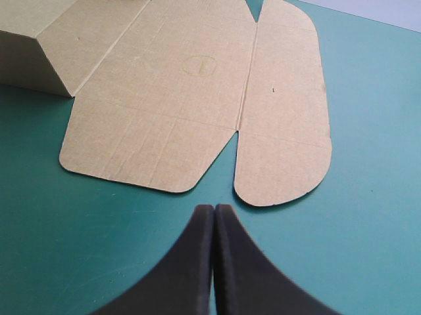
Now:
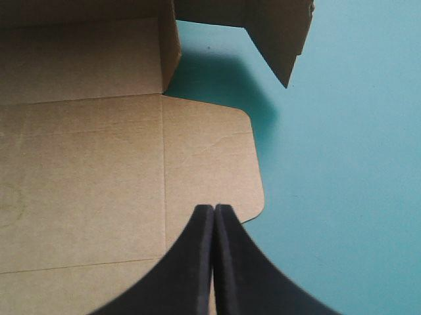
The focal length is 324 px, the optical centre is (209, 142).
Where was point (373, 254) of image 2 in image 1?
out of view
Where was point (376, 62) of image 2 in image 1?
out of view
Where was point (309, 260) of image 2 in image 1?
out of view
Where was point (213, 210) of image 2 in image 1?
on the gripper
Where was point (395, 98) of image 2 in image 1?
out of view
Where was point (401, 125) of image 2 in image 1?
out of view
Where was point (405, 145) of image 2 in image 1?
out of view
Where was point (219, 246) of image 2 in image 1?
on the gripper
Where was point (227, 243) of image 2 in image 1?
on the gripper
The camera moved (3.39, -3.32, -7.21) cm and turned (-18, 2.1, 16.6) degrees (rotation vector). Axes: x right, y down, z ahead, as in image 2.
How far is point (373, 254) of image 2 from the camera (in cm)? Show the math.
In image 1: out of view, so can't triangulate
Depth by eye ≈ 28.0 cm
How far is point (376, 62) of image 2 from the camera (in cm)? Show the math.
In image 1: out of view, so can't triangulate
Depth by eye ≈ 39.5 cm
